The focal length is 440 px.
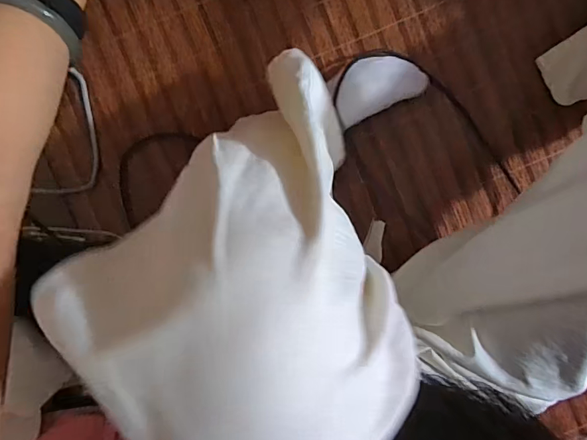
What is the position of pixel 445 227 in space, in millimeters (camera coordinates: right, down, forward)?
(210, 11, 580)

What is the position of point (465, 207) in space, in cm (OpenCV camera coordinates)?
(23.8, -1.8, 57.9)

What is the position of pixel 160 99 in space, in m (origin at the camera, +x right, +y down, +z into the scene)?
(-0.177, -0.163, 0.618)

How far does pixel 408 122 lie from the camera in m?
0.590

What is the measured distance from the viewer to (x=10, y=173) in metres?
0.298

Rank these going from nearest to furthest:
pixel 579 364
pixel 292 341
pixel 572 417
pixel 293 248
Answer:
pixel 292 341
pixel 293 248
pixel 579 364
pixel 572 417

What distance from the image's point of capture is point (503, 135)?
1.841ft

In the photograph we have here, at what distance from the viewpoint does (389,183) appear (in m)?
0.591

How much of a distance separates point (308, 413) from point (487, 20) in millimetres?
600

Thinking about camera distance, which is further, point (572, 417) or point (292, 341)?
point (572, 417)

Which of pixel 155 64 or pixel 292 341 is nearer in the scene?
pixel 292 341

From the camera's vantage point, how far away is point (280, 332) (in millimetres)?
161

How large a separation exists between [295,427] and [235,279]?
2.27 inches

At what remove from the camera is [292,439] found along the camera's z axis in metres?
0.152

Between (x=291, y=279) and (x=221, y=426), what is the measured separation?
5.8 cm

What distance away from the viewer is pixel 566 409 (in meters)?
0.559

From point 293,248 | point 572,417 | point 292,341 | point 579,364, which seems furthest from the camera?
point 572,417

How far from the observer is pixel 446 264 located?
440mm

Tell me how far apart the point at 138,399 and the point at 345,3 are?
55.9cm

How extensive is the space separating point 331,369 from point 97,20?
0.615 m

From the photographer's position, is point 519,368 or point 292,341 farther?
point 519,368

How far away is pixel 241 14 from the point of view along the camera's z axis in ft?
1.962

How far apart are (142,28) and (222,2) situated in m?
0.112
